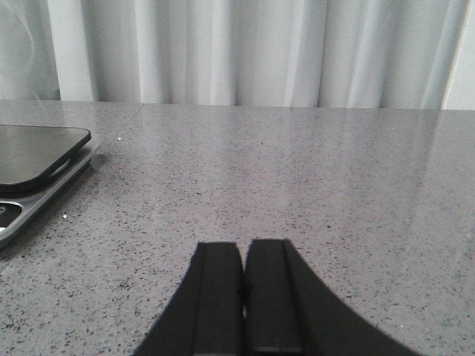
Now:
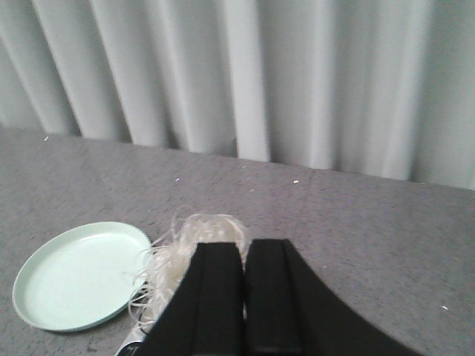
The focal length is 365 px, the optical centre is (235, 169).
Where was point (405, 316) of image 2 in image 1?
[230, 162]
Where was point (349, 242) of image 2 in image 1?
[177, 133]
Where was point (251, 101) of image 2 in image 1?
[68, 27]
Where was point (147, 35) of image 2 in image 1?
out of view
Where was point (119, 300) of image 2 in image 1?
out of view
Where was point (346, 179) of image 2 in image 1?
[176, 106]
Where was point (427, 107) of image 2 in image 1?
[236, 30]
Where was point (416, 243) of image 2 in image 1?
[240, 130]
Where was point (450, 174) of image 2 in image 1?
[267, 99]
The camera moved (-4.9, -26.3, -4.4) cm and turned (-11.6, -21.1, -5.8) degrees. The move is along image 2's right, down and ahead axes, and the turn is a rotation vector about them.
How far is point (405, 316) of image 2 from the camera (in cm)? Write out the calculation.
Same point in image 1: (230, 162)
Lens distortion: small
Corrected for the turn = (230, 162) rotated by (11.6, 21.1, 5.8) degrees = (377, 90)
Shift in y = 90 − 316 = -226 px
Pixels from centre = 90 − 169 = -79 px
Depth = (focal length × move down − pixels from centre × move ahead) ÷ shift = (365 × (-26.3) − (-79) × (-4.4)) ÷ (-226) = (-9599.5 − 347.6) ÷ (-226) = -9947.1 ÷ (-226) = 44.0 cm
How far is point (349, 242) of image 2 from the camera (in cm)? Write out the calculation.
Same point in image 1: (177, 133)
Lens distortion: small
Corrected for the turn = (177, 133) rotated by (11.6, 21.1, 5.8) degrees = (322, 55)
Shift in y = 55 − 242 = -187 px
Pixels from centre = 55 − 169 = -114 px
Depth = (focal length × move down − pixels from centre × move ahead) ÷ shift = (365 × (-26.3) − (-114) × (-4.4)) ÷ (-187) = (-9599.5 − 501.6) ÷ (-187) = -10101.1 ÷ (-187) = 54.0 cm
